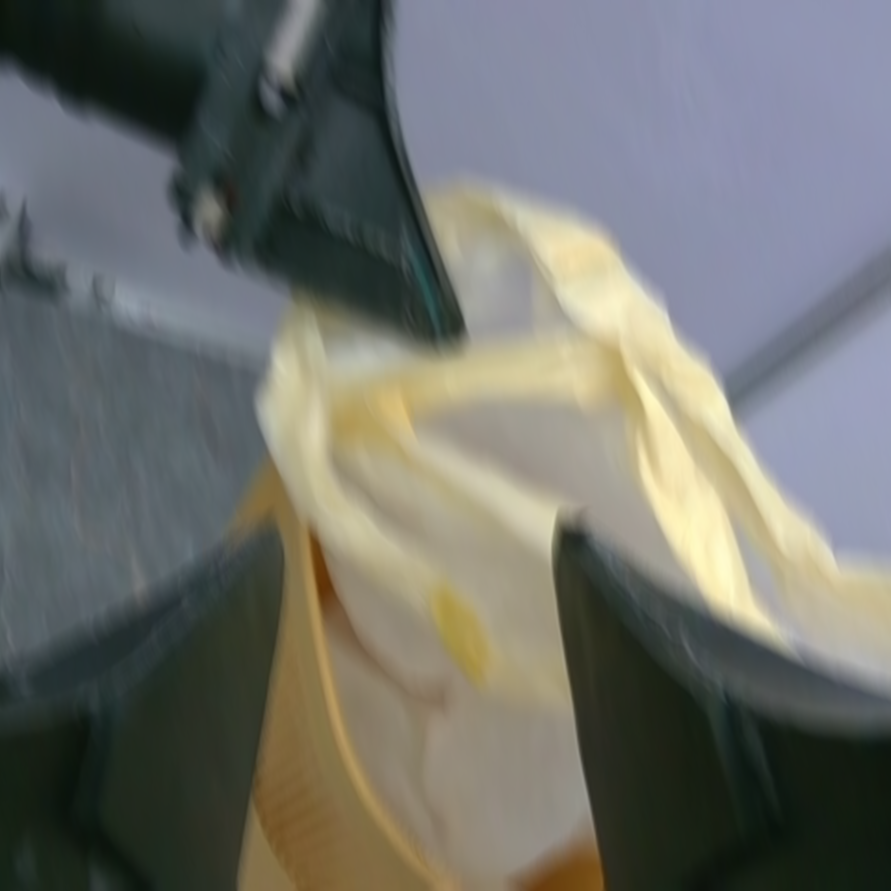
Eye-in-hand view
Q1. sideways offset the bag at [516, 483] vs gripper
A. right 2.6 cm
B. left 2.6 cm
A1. A

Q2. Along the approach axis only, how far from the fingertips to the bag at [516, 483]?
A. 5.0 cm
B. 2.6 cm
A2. A

